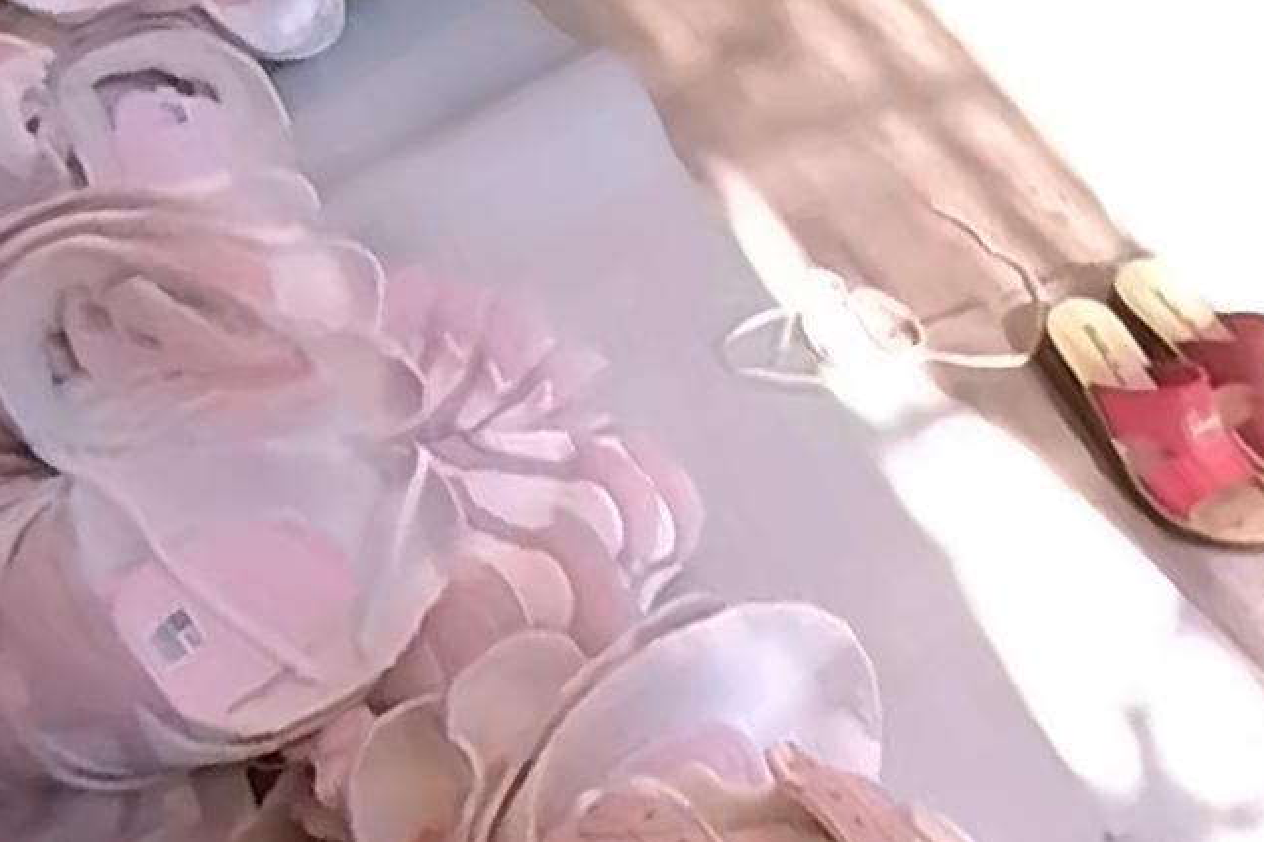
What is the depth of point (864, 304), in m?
1.108
